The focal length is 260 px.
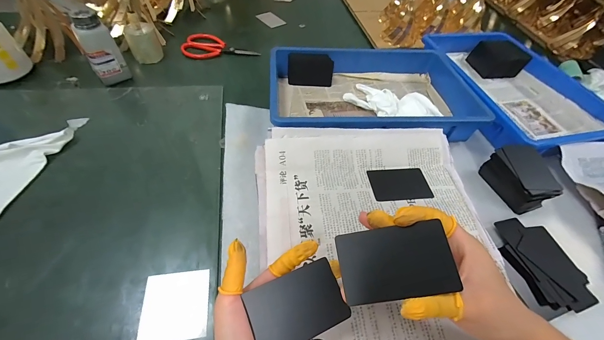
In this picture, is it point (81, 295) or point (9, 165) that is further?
point (9, 165)

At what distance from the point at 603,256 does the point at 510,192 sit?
138 mm

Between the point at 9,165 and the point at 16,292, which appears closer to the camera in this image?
the point at 16,292

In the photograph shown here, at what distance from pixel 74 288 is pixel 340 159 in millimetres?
358

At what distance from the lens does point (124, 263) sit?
1.072 ft

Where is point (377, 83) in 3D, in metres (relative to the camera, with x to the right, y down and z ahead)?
(0.169, -0.192, 0.586)

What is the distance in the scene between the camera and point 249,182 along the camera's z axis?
15.99 inches

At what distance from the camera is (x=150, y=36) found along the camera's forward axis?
0.541 meters

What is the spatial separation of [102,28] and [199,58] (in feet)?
0.595

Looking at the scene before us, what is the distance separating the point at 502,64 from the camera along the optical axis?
0.638 m

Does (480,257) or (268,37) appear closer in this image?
(480,257)

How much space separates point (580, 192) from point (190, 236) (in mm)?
603

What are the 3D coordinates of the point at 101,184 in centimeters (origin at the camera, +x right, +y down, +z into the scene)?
(-27.5, 2.0, 36.1)

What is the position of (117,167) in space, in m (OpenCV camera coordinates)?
(-0.269, -0.004, 0.385)

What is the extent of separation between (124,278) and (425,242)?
0.337 meters

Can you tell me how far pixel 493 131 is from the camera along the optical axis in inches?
19.28

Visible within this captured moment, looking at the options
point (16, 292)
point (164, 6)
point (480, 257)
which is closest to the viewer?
point (480, 257)

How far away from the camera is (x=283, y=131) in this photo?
39.2 centimetres

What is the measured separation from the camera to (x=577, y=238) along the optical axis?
0.392m

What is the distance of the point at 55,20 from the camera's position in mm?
532

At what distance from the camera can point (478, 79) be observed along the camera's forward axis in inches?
25.23

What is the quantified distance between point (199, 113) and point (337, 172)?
286mm

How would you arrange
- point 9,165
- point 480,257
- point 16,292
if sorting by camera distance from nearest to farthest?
point 480,257
point 16,292
point 9,165
